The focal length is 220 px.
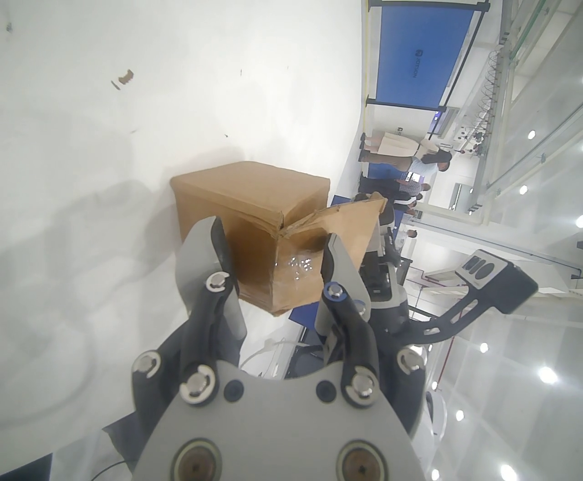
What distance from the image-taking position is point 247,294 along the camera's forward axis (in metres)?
0.14

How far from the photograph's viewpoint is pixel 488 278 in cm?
16.7

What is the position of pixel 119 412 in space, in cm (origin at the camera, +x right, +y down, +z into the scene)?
(-12.1, 12.8, 15.0)

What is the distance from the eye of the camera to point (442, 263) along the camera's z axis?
6.04 metres

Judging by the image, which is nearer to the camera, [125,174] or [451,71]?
[125,174]

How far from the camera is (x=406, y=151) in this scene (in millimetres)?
3679

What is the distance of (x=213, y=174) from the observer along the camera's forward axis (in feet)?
0.49

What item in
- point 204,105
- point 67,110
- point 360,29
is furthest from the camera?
point 360,29

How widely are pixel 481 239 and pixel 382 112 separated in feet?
12.48

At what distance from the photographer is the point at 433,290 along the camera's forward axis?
256.50 inches

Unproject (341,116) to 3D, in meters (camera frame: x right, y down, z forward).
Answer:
(0.116, -0.246, 0.427)

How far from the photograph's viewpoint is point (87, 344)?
0.12 metres

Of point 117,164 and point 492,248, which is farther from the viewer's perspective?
point 492,248

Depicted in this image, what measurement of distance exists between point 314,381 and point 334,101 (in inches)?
16.47

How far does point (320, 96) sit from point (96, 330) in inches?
13.95

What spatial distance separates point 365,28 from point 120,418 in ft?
11.36

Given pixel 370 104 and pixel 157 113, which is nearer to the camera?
pixel 157 113

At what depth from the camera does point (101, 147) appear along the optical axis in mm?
97

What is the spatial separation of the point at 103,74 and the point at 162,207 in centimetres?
7.1

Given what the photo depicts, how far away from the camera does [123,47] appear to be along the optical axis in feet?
0.29

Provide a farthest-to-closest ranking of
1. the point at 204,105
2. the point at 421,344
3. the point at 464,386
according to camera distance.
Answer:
1. the point at 464,386
2. the point at 421,344
3. the point at 204,105

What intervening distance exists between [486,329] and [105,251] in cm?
774.6

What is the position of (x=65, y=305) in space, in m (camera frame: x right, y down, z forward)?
(-0.108, 0.032, 0.101)
